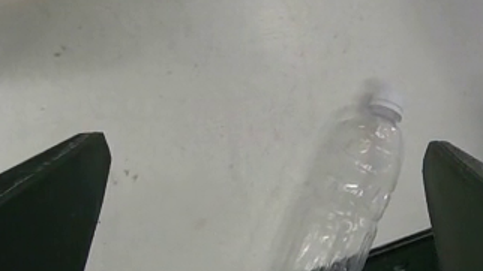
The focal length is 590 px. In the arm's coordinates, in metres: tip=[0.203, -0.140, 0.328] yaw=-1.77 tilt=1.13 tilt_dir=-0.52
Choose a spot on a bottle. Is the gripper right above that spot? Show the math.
Bottle: pixel (332, 231)
Spot straight below the gripper: (33, 157)
Error right in the picture ≈ 0.250 m
Error up in the picture ≈ -0.061 m
Picture right, in the arm's axes = (cos(yaw), sin(yaw)) = (cos(-1.77), sin(-1.77)) = (-0.198, -0.980)
Picture up, in the arm's axes = (-sin(yaw), cos(yaw)) = (0.980, -0.198)
Move = error right × picture right + error up × picture up = 0.250 × (-0.198, -0.980) + (-0.061) × (0.980, -0.198) = (-0.109, -0.233) m
Goal = tip + move = (0.203, -0.140) + (-0.109, -0.233) = (0.094, -0.373) m
Length of the move = √((-0.109)² + (-0.233)²) = 0.257 m
Lined up (within 0.02 m)? 0.257 ≥ 0.02, so no
